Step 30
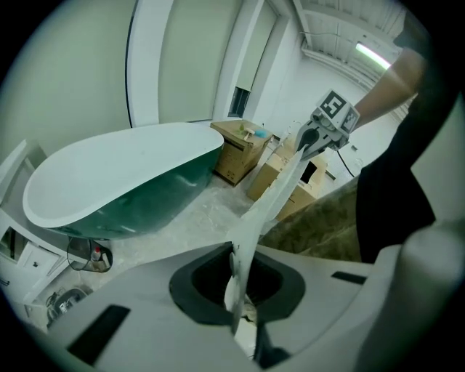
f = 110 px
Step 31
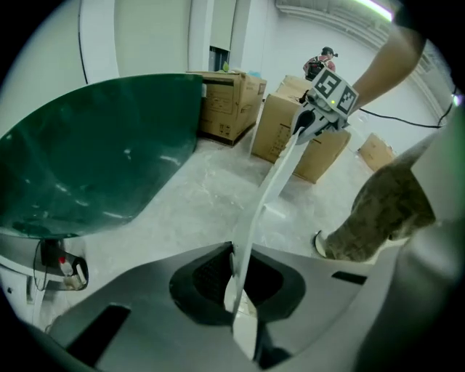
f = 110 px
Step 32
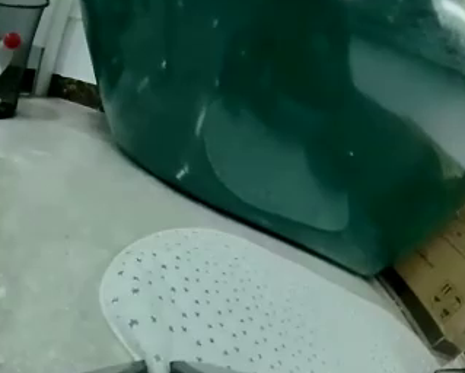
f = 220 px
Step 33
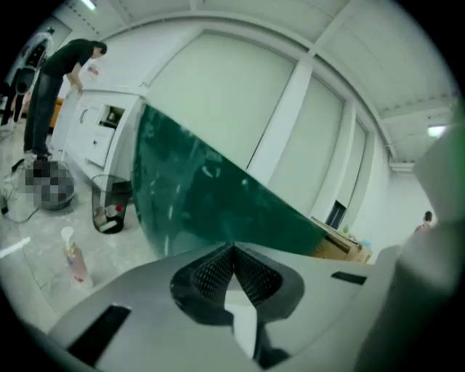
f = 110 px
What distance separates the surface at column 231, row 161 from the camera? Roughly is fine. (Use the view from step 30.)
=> 1.09 m
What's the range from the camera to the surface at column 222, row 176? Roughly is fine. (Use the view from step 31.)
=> 0.70 m
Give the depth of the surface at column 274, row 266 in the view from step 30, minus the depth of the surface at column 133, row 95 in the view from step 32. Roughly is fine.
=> -0.27 m
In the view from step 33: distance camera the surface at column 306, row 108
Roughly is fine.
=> 1.13 m
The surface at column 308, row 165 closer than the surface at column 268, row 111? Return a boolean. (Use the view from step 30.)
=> true
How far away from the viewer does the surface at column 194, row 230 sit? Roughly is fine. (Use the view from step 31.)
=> 0.48 m
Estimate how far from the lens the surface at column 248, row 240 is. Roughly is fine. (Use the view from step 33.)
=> 0.37 m
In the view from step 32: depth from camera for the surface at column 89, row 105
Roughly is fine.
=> 0.82 m
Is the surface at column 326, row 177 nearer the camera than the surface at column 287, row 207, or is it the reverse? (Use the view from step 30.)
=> the surface at column 287, row 207
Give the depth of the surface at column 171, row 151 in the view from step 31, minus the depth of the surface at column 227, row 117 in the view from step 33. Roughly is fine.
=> -0.53 m
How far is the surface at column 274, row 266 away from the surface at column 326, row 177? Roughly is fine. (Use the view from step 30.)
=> 3.61 m
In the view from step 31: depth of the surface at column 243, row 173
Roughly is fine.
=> 0.74 m
